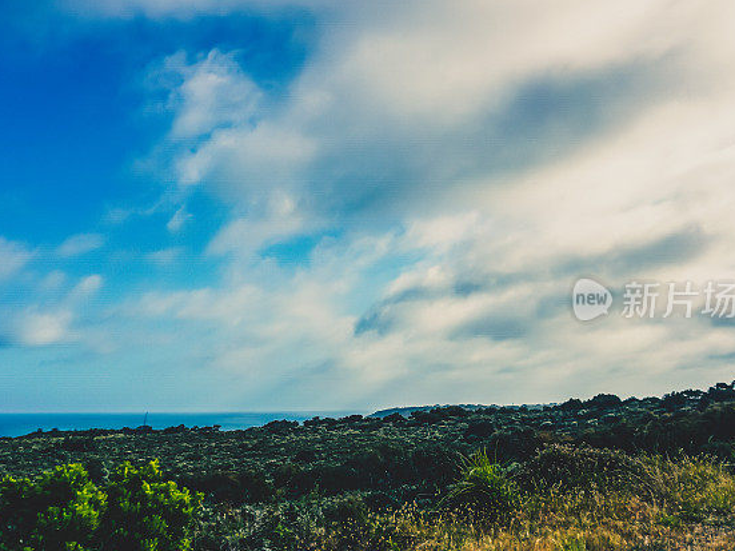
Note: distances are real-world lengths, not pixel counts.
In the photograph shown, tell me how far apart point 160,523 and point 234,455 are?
20.4m

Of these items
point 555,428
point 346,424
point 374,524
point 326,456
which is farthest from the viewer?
point 346,424

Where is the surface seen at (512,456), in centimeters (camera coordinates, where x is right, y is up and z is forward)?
(523, -664, 2119)

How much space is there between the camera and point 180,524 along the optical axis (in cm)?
820

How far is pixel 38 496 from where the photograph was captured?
7170mm

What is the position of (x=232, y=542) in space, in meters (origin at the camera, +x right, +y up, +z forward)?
(-2.12, -4.20, 8.83)

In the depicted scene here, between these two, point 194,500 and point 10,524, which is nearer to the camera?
point 10,524

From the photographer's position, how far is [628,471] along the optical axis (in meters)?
13.7

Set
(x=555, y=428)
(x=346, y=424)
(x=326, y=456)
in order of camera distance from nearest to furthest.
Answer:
1. (x=326, y=456)
2. (x=555, y=428)
3. (x=346, y=424)

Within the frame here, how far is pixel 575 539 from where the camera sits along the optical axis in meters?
9.11

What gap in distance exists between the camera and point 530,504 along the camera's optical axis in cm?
1161

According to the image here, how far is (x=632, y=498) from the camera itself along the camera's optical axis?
1151cm

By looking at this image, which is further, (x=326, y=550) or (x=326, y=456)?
(x=326, y=456)

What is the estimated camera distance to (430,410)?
5123 centimetres

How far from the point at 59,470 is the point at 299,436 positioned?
98.0ft

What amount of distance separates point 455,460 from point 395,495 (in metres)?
4.80

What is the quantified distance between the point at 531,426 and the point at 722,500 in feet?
81.3

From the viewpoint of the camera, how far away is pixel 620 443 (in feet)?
76.6

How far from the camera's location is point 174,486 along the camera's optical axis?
829cm

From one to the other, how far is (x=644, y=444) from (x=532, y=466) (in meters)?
10.7

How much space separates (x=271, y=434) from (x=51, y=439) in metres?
13.9

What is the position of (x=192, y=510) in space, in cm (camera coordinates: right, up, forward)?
(-258, -348, 830)
